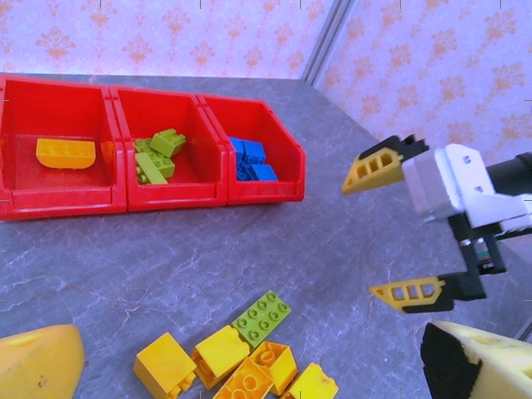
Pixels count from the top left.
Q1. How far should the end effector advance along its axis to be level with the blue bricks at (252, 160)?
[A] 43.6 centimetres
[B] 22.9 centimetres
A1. A

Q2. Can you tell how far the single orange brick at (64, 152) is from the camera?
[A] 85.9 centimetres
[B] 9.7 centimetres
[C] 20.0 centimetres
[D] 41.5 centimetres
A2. D

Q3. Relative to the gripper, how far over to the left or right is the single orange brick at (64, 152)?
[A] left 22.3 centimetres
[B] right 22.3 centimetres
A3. A

